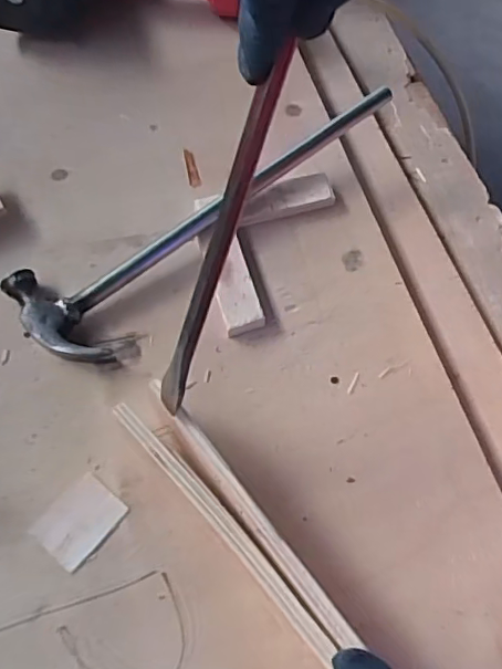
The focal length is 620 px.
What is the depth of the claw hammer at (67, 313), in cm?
52.6
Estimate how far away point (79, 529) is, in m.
0.410
